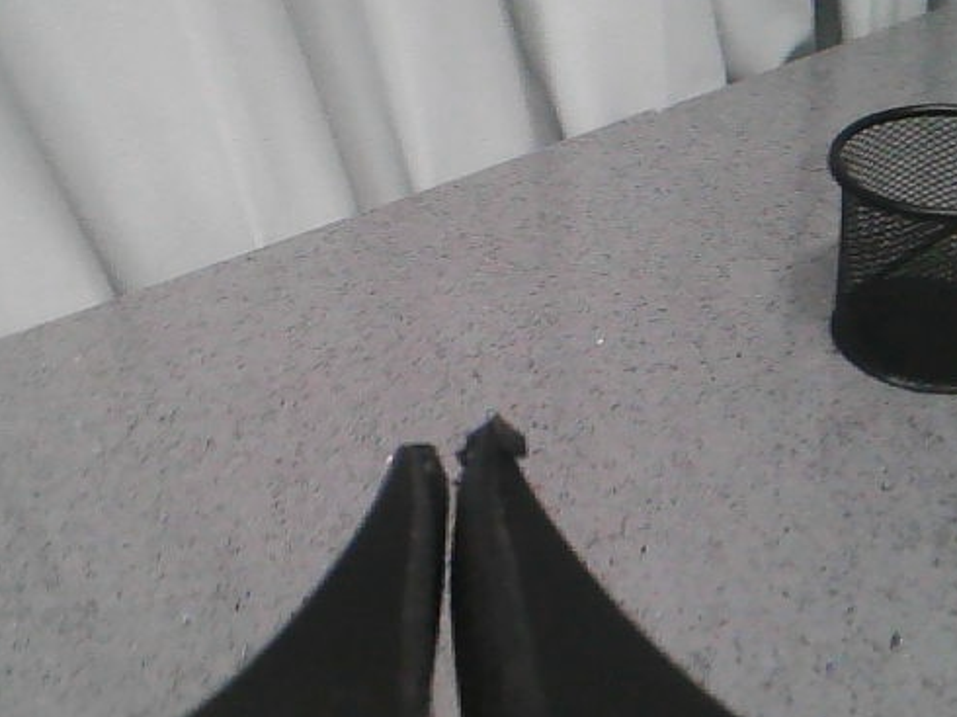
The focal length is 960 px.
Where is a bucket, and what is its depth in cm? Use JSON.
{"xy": [942, 243], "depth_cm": 37.5}
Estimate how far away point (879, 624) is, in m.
0.336
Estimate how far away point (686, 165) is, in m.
0.605
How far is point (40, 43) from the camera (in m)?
0.510
